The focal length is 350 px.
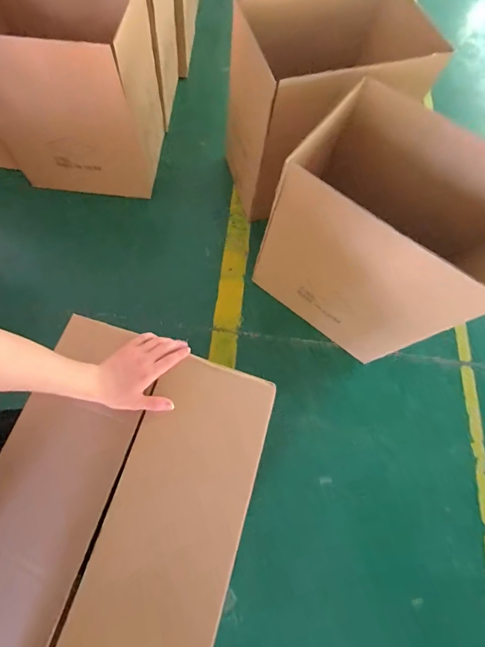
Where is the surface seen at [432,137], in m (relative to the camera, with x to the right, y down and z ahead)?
(0.527, -0.530, 0.956)

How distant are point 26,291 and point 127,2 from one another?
120.8 cm

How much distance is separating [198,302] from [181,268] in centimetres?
19.0

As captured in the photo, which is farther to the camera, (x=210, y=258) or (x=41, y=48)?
(x=210, y=258)

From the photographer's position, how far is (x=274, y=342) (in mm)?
1482

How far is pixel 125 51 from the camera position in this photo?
3.966ft

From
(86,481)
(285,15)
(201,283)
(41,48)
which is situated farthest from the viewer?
(201,283)

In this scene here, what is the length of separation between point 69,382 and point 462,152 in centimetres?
110.6

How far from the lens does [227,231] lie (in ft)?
5.171

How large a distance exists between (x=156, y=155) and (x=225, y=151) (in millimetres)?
332

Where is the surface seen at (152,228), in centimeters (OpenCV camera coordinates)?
(-43.7, -46.9, 161.2)

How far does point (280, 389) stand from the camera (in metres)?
1.506

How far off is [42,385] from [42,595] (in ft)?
0.956

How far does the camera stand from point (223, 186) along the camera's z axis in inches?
62.55

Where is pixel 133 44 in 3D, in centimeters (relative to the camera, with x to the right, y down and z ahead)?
(-42.6, -108.7, 119.4)

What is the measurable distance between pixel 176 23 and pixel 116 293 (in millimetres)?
1295

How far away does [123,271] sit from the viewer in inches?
62.40

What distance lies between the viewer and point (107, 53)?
0.874m

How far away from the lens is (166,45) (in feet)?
4.553

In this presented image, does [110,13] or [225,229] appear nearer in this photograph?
[110,13]

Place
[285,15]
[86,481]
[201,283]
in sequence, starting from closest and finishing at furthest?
[86,481], [285,15], [201,283]

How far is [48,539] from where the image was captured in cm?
54.5
